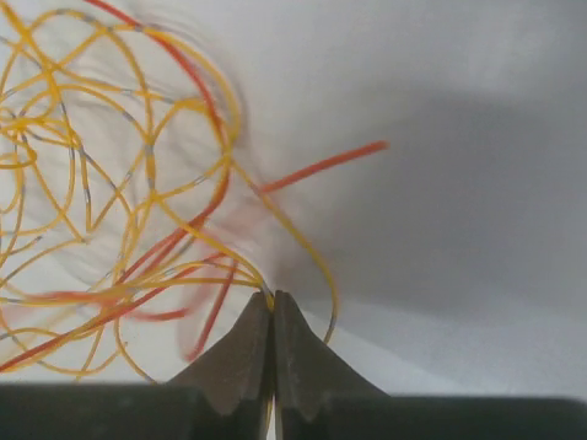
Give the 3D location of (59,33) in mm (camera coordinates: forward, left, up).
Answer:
(170, 83, 66)

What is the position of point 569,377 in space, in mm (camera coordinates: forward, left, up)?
(127, -74, -42)

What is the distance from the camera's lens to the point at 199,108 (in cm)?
15.2

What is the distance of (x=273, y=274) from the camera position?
0.159 m

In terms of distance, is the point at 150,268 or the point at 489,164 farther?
the point at 150,268

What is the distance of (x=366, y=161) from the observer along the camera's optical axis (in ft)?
0.437

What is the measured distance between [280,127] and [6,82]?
0.126 meters

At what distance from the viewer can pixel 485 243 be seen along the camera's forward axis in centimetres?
12.6

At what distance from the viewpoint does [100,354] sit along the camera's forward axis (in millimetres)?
227

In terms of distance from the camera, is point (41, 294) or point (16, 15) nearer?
point (16, 15)

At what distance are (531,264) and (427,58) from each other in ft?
0.190

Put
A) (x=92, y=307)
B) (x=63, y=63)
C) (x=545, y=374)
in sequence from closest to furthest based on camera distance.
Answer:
(x=545, y=374)
(x=63, y=63)
(x=92, y=307)

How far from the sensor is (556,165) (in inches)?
4.48

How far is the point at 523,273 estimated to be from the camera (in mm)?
124

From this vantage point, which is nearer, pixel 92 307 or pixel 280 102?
pixel 280 102

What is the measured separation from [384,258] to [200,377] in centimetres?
7.4

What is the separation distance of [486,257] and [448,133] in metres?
0.034

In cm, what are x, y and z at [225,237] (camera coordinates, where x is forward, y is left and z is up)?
(16.4, 2.3, -0.6)

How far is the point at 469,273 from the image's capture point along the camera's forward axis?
5.13 inches

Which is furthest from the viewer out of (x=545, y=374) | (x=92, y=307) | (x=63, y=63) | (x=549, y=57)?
(x=92, y=307)

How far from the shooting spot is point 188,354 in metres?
0.196

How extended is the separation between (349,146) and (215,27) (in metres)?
0.052

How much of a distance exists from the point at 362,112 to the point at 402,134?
12 mm
